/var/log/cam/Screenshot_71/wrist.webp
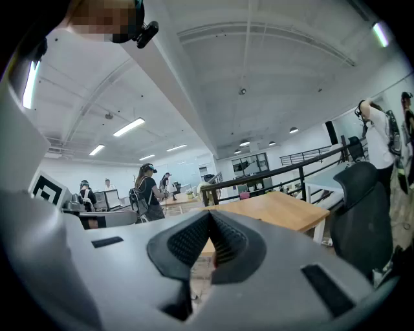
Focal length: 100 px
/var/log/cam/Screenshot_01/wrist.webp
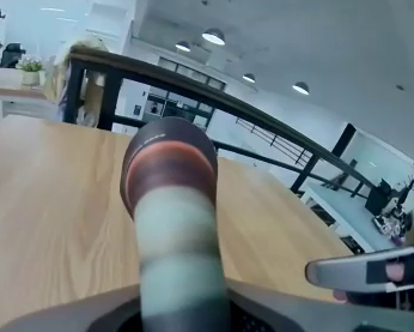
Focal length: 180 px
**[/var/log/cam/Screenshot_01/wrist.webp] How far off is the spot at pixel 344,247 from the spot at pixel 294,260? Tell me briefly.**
approx 36 cm

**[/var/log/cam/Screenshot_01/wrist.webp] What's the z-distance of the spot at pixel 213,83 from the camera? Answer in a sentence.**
The camera is 735 cm from the spot at pixel 213,83.

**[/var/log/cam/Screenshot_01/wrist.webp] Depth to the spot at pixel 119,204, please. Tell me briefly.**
30 cm, roughly.

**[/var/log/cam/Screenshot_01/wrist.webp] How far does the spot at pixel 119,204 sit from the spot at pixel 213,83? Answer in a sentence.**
My estimate is 790 cm.

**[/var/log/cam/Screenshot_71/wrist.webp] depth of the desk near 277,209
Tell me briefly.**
Maybe 68 cm.

